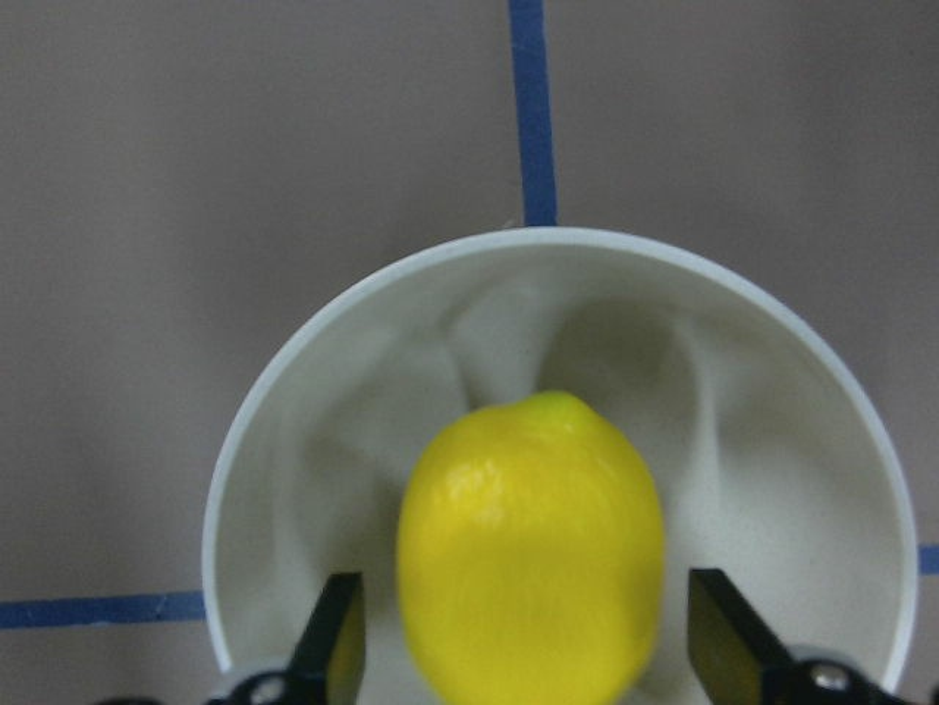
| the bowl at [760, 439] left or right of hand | right |
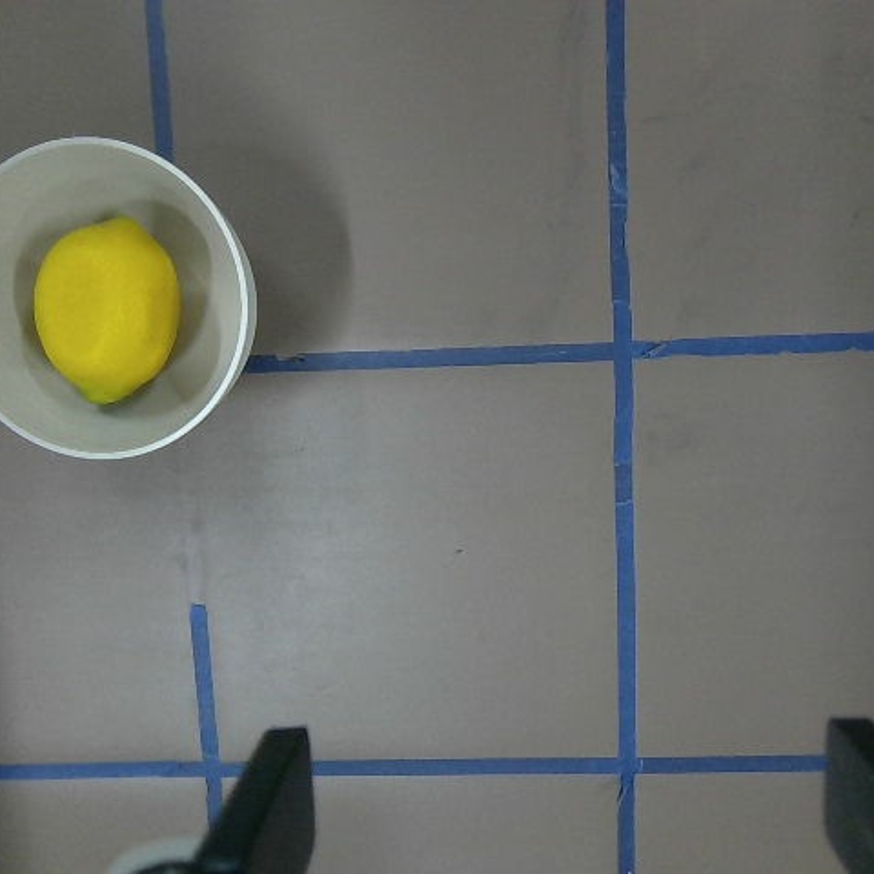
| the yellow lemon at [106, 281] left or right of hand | left |
